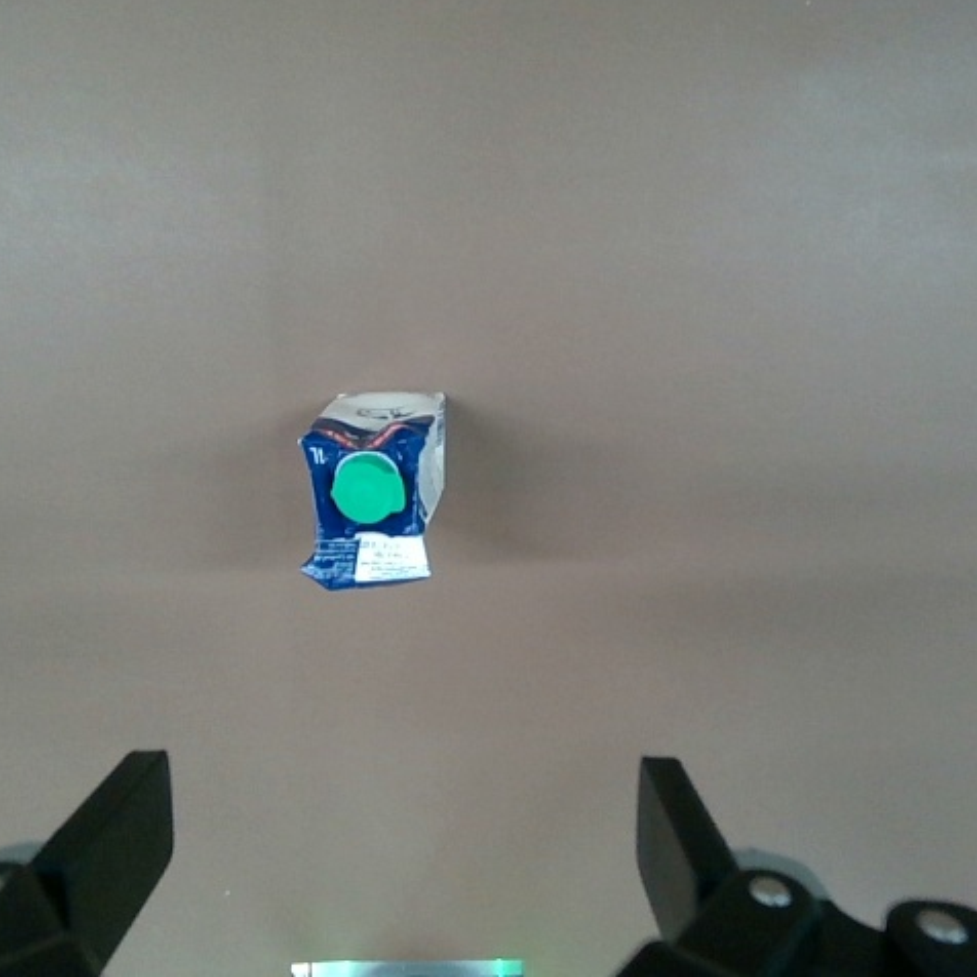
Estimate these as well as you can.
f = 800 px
In gripper-forward terms, how far away is the round green cap @ x=366, y=483 from the tips? Tell me briefly.
The axial distance from the jaws to the round green cap @ x=366, y=483 is 0.213m.
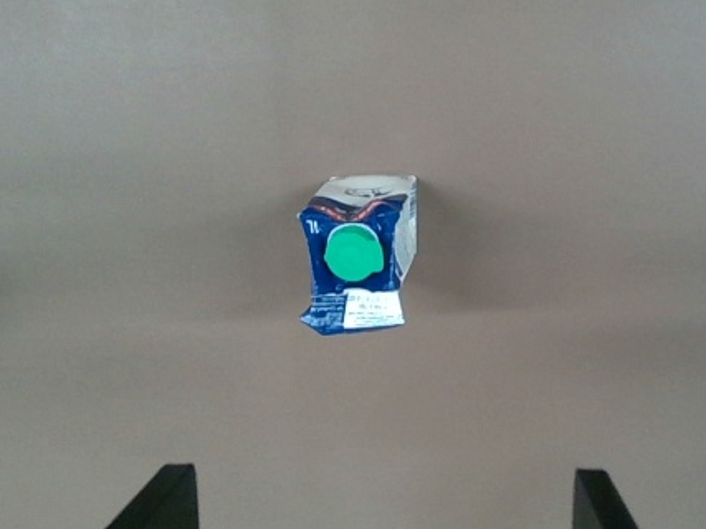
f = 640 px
In gripper-forward terms, how far away is the round green cap @ x=354, y=257 from the tips? Tell me briefly.
The axial distance from the jaws to the round green cap @ x=354, y=257 is 0.214m.
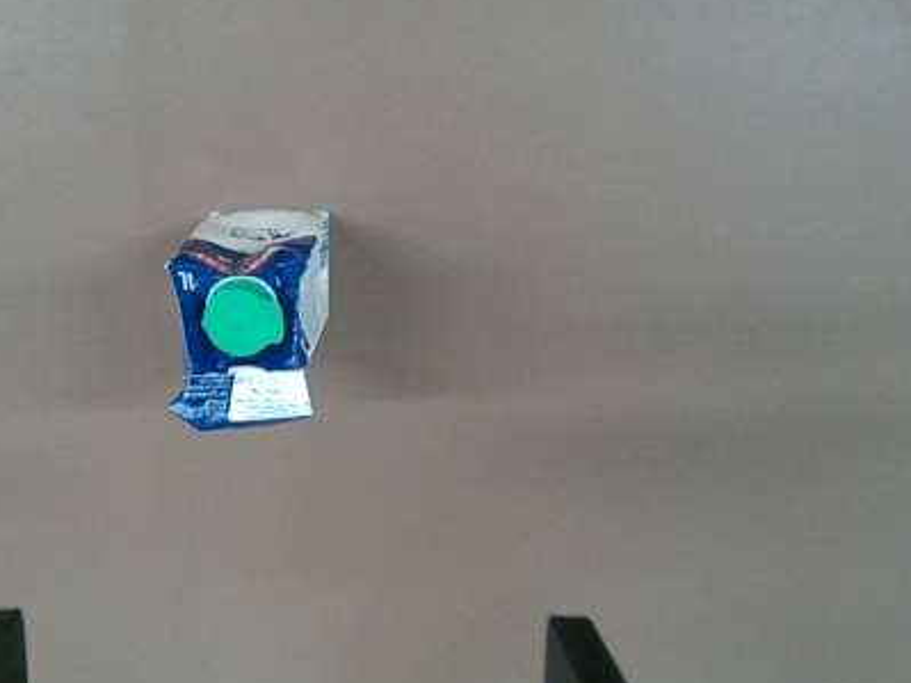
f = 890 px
In gripper-forward terms, how far away is the round green cap @ x=243, y=311 from the tips? Tell me briefly.
The axial distance from the jaws to the round green cap @ x=243, y=311 is 0.213m.
